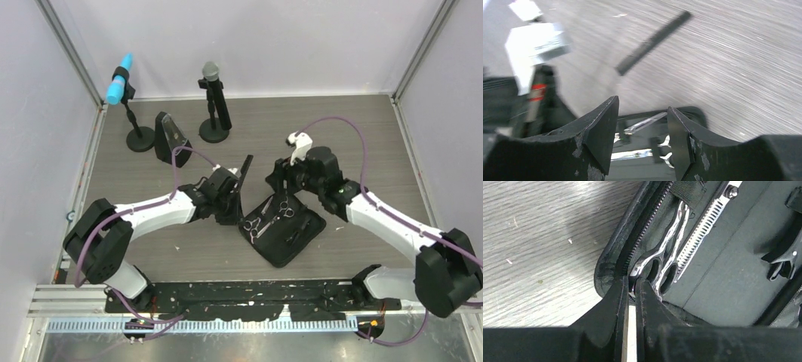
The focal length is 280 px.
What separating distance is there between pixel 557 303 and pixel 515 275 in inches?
1.35

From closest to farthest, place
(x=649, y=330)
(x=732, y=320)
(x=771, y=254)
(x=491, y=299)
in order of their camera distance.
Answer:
(x=649, y=330)
(x=491, y=299)
(x=771, y=254)
(x=732, y=320)

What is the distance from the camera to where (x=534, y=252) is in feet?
0.511

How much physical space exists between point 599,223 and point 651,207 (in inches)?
1.28

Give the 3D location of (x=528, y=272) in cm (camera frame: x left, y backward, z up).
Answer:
(6.6, -16.0, 0.0)

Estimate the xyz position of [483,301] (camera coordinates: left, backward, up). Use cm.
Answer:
(8.8, -15.6, -1.7)

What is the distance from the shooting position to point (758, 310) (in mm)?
303

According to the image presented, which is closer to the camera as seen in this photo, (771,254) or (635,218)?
(635,218)

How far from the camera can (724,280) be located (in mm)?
249

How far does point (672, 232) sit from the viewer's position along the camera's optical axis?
0.601ft

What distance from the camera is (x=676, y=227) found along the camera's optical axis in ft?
0.601

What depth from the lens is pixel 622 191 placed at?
16.3 cm

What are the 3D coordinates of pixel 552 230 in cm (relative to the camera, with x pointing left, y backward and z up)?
(5.0, -15.4, 2.3)

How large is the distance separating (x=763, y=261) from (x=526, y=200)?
0.213 meters

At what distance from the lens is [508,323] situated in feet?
0.560

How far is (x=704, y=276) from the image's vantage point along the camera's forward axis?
0.764 feet

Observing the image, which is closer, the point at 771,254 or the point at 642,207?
the point at 642,207

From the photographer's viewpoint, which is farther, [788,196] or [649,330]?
[788,196]

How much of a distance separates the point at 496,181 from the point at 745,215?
17.6cm

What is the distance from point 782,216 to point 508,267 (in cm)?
21.8

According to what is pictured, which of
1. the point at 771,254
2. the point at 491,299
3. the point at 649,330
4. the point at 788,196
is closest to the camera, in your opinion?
the point at 649,330

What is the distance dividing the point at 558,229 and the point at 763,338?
0.139 metres

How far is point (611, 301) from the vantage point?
0.352 feet
